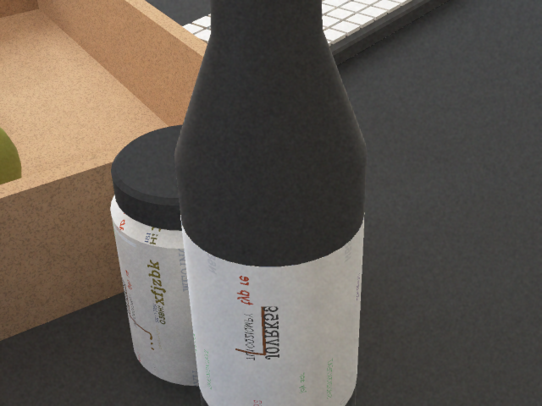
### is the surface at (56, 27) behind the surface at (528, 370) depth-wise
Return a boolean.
True

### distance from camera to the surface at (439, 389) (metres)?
The depth of the surface at (439, 389) is 0.357 m.

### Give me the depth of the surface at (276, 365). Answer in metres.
By my estimate, the surface at (276, 365) is 0.271 m from the camera.

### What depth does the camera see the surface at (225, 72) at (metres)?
The distance between the camera and the surface at (225, 72) comes out to 0.228 m.

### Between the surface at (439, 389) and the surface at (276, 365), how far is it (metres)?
In the real scene, the surface at (276, 365) and the surface at (439, 389) are separated by 0.115 m, point to point.

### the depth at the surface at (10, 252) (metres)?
Along the camera's viewing axis, the surface at (10, 252) is 0.369 m out.

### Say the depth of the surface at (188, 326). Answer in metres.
The distance from the camera to the surface at (188, 326) is 0.335 m.

